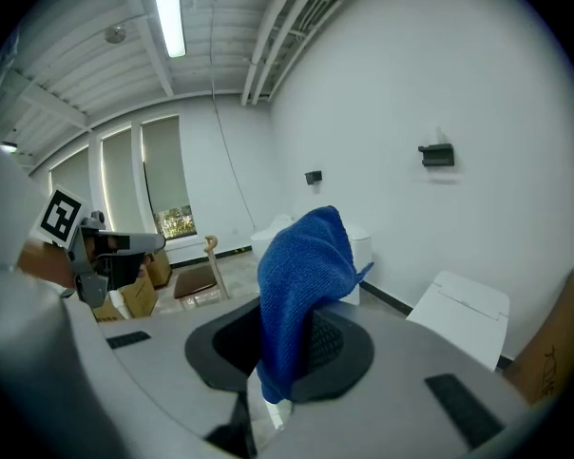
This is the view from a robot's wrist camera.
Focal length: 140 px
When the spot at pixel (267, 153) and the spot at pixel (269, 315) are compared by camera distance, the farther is the spot at pixel (267, 153).
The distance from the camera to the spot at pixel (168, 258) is 1.94 m.
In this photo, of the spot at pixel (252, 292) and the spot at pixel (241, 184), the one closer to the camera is the spot at pixel (252, 292).
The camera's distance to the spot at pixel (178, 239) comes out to 2.09 m.
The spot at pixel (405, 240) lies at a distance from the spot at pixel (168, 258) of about 2.95 m.
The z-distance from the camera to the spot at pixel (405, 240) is 0.79 m.
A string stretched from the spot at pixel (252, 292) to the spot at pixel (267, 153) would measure 2.06 m.
